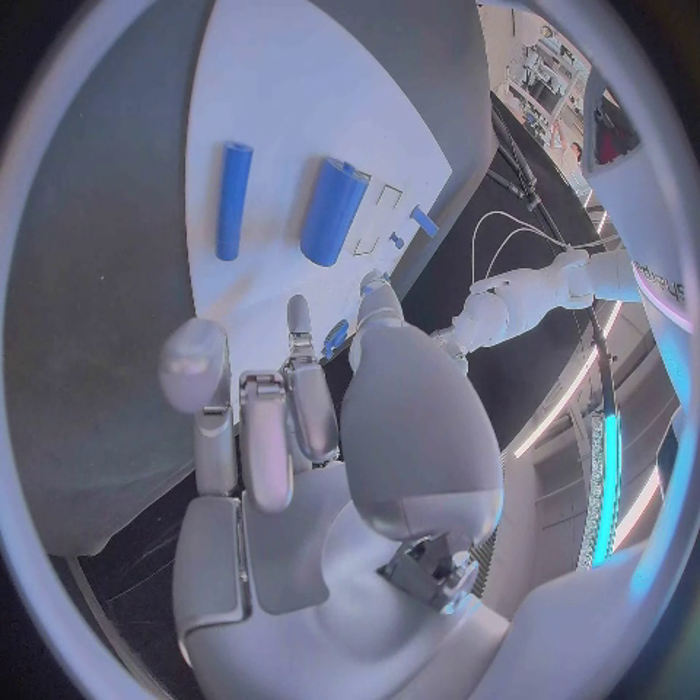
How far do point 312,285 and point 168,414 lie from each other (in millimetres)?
197

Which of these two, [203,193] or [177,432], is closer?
[203,193]

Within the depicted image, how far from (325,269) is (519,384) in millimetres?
1191

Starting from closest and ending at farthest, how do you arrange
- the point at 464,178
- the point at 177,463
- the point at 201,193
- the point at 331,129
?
the point at 201,193 < the point at 331,129 < the point at 177,463 < the point at 464,178

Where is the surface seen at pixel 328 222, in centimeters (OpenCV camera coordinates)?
(-1.0, -7.0, 12.5)

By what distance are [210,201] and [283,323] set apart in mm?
148

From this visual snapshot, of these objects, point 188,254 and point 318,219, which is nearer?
point 188,254

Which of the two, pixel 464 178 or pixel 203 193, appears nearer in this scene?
pixel 203 193

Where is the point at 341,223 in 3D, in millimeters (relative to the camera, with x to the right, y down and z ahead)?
(-1, -71, 128)

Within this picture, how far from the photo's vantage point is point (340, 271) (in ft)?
0.785

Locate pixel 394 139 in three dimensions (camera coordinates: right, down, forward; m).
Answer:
(0.046, -0.152, 0.135)

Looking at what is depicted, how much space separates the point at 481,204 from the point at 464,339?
0.523 meters

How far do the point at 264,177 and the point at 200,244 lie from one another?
0.048m

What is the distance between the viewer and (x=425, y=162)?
19.4 cm

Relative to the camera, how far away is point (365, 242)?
19.5 centimetres

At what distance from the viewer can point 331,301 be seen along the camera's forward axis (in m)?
0.281

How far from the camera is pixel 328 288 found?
24.6cm

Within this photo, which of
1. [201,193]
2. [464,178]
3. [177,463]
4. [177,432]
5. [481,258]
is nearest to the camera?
[201,193]

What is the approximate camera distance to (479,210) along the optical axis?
0.548 metres

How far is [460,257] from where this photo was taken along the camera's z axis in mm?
656

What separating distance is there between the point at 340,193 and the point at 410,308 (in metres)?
0.819

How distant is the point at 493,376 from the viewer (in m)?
0.898

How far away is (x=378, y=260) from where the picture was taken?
11.70 inches
